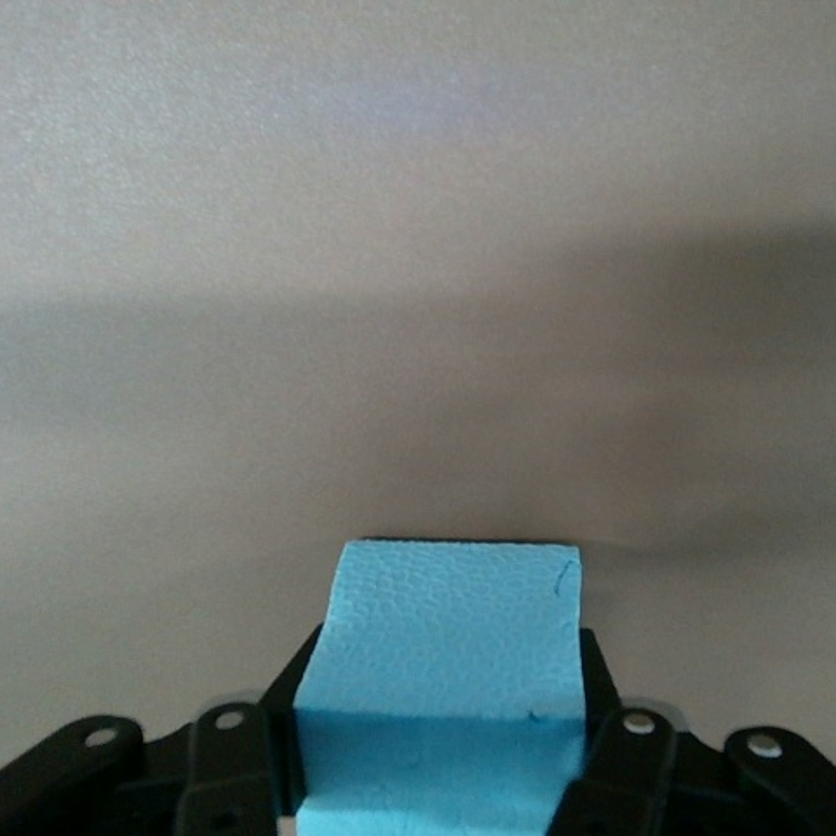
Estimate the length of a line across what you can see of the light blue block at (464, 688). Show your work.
True span ≈ 5.1 cm
Edges: (300, 688), (582, 688)
Span in pixels = 582 − 300 = 282 px
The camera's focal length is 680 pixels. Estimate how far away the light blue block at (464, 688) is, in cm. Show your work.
Distance = focal length × true span ÷ span in pixels = 680 × 5.1 ÷ 282 = 12.3 cm
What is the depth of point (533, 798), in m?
0.125
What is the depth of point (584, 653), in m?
0.141
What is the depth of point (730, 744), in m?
0.112
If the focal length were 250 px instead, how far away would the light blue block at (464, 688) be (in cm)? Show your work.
Distance = focal length × true span ÷ span in pixels = 250 × 5.1 ÷ 282 = 4.5 cm
